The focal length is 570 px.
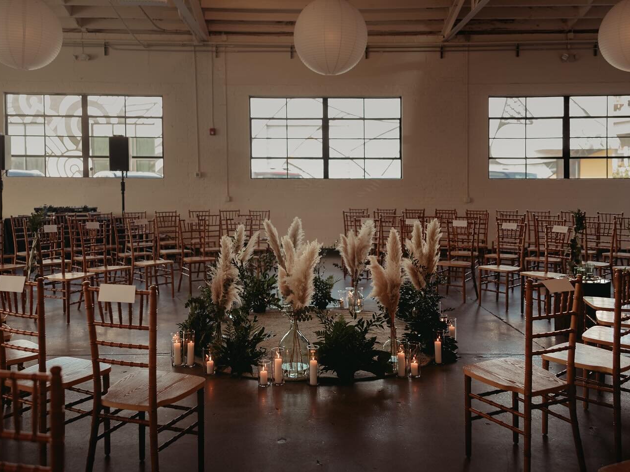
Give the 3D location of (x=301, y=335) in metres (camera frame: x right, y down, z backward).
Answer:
(-0.10, 0.72, -4.14)

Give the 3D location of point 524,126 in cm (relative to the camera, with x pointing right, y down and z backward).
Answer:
(399, -209, -1082)

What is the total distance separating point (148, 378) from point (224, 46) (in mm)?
8942

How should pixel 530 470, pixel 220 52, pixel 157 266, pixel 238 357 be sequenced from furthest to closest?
pixel 220 52 > pixel 157 266 > pixel 238 357 > pixel 530 470

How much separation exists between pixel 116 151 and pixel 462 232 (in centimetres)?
571

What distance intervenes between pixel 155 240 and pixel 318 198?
4013mm

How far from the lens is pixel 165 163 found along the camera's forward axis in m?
10.7

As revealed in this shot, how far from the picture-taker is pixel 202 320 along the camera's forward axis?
4.31 meters

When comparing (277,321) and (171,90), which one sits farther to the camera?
(171,90)

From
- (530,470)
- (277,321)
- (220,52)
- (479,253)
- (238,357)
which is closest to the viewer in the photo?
(530,470)

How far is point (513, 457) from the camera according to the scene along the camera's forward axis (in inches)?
108

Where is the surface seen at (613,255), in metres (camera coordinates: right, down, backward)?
(3.57, 0.24, -6.80)

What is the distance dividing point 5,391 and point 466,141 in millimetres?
9241

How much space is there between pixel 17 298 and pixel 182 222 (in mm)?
3737

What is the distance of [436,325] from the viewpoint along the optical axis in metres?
4.34

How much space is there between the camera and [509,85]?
10.7m

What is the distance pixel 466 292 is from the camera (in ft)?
23.6

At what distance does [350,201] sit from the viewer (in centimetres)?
1082

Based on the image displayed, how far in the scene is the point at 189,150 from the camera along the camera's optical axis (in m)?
10.7

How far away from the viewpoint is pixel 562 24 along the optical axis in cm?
1044

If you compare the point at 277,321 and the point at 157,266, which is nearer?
the point at 277,321

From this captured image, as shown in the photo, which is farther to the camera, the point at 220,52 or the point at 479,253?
the point at 220,52

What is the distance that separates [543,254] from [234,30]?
662 centimetres
